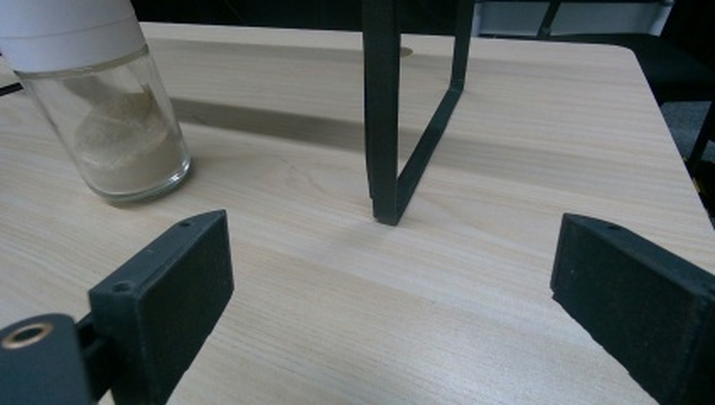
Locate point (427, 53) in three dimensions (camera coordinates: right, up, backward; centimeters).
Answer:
(6.5, 13.7, -33.6)

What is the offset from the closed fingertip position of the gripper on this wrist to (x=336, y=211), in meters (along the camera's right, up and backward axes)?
(-0.017, 0.003, -0.038)

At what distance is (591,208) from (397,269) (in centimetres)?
8.3

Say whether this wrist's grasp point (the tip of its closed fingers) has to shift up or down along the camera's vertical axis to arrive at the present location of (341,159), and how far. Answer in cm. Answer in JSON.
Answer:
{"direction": "up", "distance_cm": 2.8}

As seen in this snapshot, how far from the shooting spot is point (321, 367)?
0.10 meters

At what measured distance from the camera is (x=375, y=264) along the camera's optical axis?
0.12 m

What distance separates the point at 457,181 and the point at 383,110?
6.8cm

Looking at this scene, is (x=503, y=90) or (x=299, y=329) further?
(x=503, y=90)

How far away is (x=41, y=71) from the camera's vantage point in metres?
0.12

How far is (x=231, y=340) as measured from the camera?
105 millimetres

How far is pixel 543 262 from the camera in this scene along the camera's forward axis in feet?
0.40

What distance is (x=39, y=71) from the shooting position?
12.4 cm

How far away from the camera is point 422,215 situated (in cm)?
14.5

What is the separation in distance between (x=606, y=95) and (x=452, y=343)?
0.699 feet

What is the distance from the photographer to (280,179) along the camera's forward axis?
17.3 centimetres

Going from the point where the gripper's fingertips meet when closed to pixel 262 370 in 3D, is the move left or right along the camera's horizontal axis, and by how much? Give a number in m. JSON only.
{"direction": "left", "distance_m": 0.034}

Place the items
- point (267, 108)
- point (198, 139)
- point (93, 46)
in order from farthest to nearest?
point (267, 108) → point (198, 139) → point (93, 46)

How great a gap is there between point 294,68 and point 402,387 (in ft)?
0.95

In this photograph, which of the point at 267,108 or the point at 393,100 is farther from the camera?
the point at 267,108

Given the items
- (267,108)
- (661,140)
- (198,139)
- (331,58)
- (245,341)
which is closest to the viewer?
(245,341)

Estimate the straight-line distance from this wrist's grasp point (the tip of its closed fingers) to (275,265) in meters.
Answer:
0.04

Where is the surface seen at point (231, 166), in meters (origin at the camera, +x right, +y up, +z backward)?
(-0.064, 0.018, -0.187)

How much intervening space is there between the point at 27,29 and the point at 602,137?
0.792 ft

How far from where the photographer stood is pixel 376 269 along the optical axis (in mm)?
123

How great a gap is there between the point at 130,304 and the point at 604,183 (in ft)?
0.57

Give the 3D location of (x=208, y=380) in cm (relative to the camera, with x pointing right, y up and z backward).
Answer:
(-3.9, -4.7, -9.5)

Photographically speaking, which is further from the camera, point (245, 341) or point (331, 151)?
point (331, 151)
